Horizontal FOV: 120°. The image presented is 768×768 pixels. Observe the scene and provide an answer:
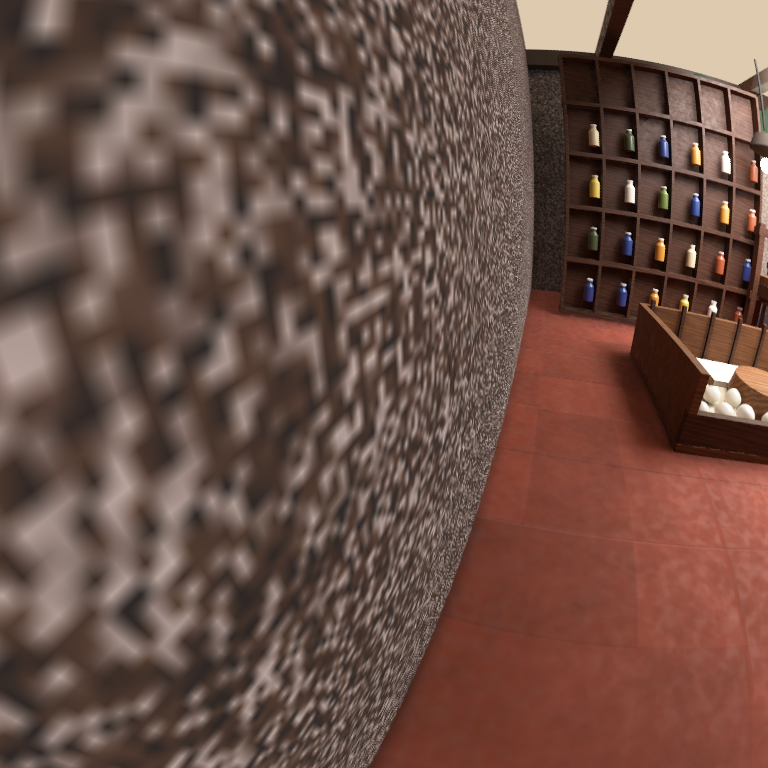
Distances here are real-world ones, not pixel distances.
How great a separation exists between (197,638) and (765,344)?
3521 millimetres

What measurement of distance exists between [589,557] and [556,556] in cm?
11.7

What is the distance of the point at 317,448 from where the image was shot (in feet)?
0.61

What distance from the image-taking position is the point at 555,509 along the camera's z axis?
1179 millimetres

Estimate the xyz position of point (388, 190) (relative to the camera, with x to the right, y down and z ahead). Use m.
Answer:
(0.003, -0.127, 0.217)

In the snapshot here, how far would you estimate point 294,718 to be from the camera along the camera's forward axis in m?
0.19

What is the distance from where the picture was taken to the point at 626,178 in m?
2.54

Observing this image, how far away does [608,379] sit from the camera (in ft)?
6.73

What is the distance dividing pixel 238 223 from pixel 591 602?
3.902 feet

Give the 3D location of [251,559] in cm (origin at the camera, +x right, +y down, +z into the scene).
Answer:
(-5.9, 7.8, 14.3)

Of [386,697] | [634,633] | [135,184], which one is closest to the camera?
[135,184]

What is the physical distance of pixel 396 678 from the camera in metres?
0.50

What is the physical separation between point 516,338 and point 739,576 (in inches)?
63.35

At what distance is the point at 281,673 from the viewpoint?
0.17 metres

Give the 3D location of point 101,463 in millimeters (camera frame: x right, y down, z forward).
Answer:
(-78, 22, 78)

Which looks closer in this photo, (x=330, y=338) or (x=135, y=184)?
(x=135, y=184)

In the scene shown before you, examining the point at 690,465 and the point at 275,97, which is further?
the point at 690,465

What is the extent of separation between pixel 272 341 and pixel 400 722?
923 mm

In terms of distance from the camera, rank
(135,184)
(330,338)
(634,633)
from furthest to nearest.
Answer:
(634,633)
(330,338)
(135,184)

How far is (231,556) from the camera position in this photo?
131mm

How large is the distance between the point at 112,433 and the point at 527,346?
2.78m

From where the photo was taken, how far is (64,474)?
67mm

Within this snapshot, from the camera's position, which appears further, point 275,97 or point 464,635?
point 464,635
